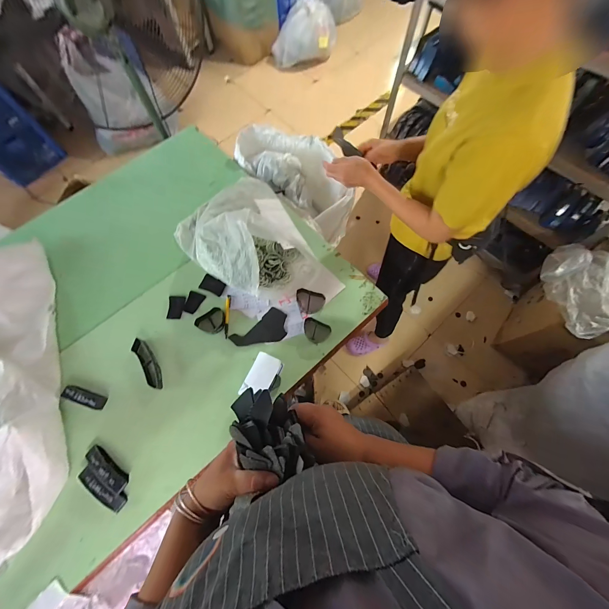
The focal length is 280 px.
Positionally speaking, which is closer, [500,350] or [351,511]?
[351,511]

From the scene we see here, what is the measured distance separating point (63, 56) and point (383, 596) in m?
2.67

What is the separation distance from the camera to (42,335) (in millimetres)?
838

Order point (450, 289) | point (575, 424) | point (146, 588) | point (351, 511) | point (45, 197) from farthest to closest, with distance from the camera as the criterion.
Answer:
point (45, 197) → point (450, 289) → point (575, 424) → point (146, 588) → point (351, 511)

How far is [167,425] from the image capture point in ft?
2.40

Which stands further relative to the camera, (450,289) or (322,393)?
(450,289)

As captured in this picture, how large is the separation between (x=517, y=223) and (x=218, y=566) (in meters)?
1.67

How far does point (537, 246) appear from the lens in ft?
4.89

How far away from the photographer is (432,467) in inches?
13.31

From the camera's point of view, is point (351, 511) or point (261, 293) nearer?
point (351, 511)

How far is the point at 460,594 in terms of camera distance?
161 millimetres

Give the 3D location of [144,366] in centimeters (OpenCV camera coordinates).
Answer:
(-44.9, 17.4, 78.0)

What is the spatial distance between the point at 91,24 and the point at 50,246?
68.5 centimetres

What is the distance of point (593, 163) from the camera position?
1.01m

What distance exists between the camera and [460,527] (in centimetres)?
21.0

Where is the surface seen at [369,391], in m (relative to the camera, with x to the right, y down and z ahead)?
(0.346, 0.463, 1.481)

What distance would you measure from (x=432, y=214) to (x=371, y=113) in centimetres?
200.4

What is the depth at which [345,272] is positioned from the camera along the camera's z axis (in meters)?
0.88

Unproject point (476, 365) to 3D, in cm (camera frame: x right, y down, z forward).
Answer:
(91.7, 32.4, 148.3)

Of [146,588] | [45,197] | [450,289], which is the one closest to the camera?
[146,588]

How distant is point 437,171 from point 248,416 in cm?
62.3

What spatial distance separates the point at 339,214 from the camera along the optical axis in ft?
3.33

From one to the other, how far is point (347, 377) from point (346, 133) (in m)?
1.92
